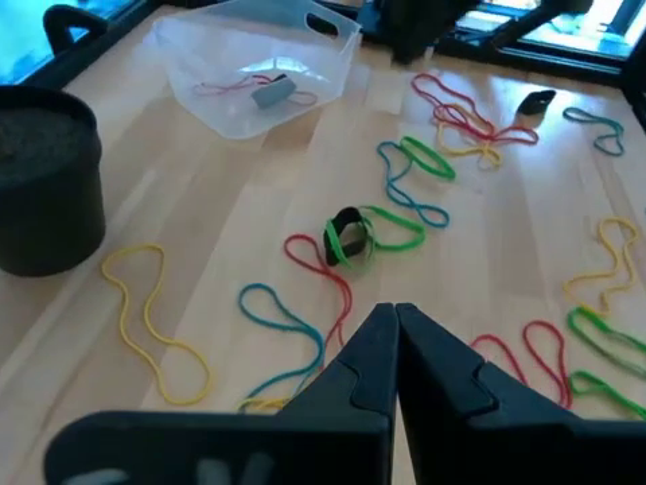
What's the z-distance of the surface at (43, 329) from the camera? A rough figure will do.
Maybe 30 centimetres.
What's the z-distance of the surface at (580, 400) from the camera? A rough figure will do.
Roughly 30 centimetres.
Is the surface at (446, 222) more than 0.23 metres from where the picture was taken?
Yes
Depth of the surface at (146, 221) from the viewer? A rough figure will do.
About 38 centimetres.
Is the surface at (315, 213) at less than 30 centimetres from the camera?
No
